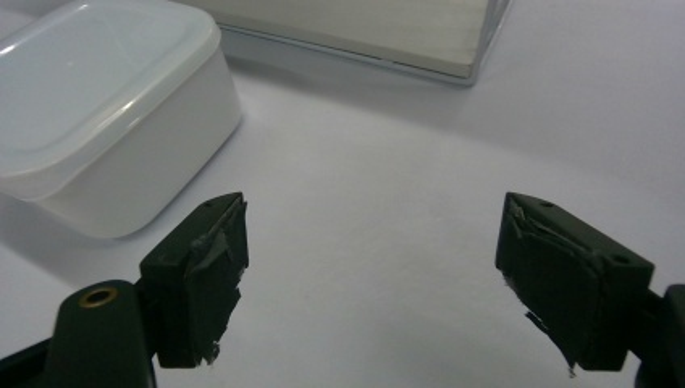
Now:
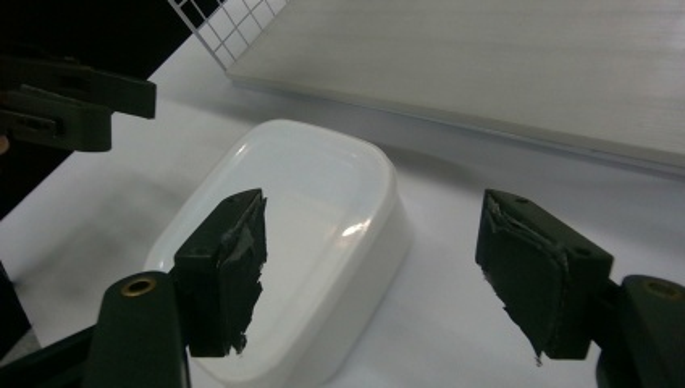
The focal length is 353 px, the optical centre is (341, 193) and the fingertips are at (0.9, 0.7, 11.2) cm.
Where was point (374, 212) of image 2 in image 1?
[193, 50]
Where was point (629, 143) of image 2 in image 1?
[422, 56]
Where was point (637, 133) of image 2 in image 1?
[429, 51]
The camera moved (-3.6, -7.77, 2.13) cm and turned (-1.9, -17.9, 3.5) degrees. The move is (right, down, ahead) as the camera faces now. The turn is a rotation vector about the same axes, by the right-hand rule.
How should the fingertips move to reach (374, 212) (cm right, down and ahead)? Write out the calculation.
Match in image 1: (193, 50)
Lens distortion: small
With the camera's turn undone = (193, 50) rotated by (1.9, 17.9, -3.5) degrees = (302, 54)
Parallax in y = 54 − 212 = -158 px
Pixels from centre = 54 − 193 = -139 px
Depth = (focal length × move down − pixels from centre × move ahead) / parallax = (353 × (-7.77) − (-139) × 2.13) / (-158) = (-2742.81 − (-296.07)) / (-158) = -2446.74 / (-158) = 15.5 cm
Right of the camera = (x − centre x) × depth / focal length = (374 − 341) × 15.5 / 353 = 1.4 cm
Down from the camera = (y − centre y) × depth / focal length = (212 − 193) × 15.5 / 353 = 0.8 cm
From the fingertips = (right, down, depth) − fingertips = (1.4, 0.8, 15.5) − (0.9, 0.7, 11.2) = (0.5, 0.1, 4.3) cm
Would closing now pinch that exact spot? no
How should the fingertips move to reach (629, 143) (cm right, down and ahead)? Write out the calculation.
Match in image 1: (422, 56)
Lens distortion: small
With the camera's turn undone = (422, 56) rotated by (1.9, 17.9, -3.5) degrees = (543, 14)
Parallax in y = 14 − 143 = -129 px
Pixels from centre = 14 − 193 = -179 px
Depth = (focal length × move down − pixels from centre × move ahead) / parallax = (353 × (-7.77) − (-179) × 2.13) / (-129) = (-2742.81 − (-381.27)) / (-129) = -2361.54 / (-129) = 18.3 cm
Right of the camera ≈ 15.1 cm
Down from the camera ≈ -2.7 cm
From the fingertips = (right, down, depth) − fingertips = (15.1, -2.7, 18.3) − (0.9, 0.7, 11.2) = (14.2, -3.4, 7.1) cm
Would closing now pinch that exact spot? no
